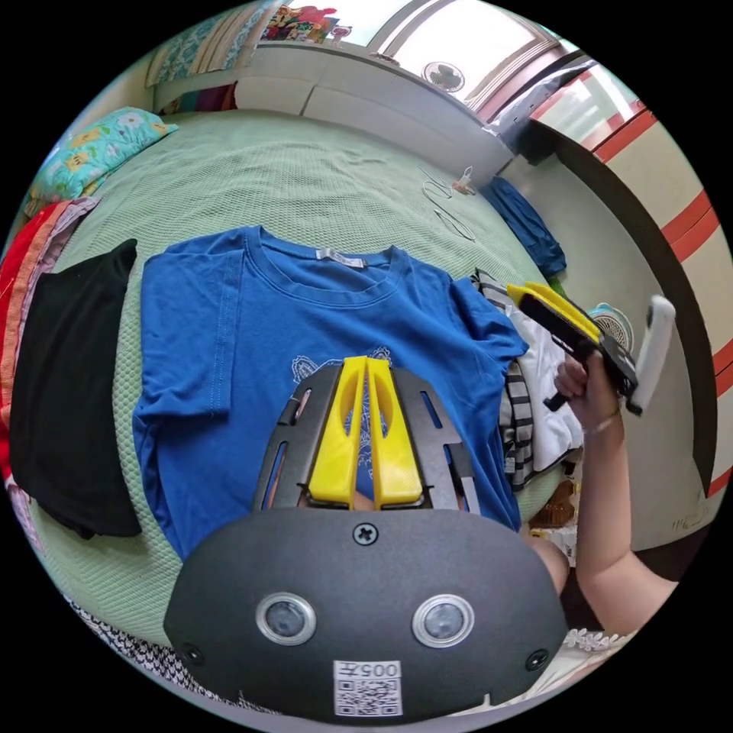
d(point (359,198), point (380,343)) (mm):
399
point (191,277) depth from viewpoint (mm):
191
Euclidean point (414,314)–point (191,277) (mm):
316
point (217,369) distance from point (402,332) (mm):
242
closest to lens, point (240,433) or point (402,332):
point (240,433)
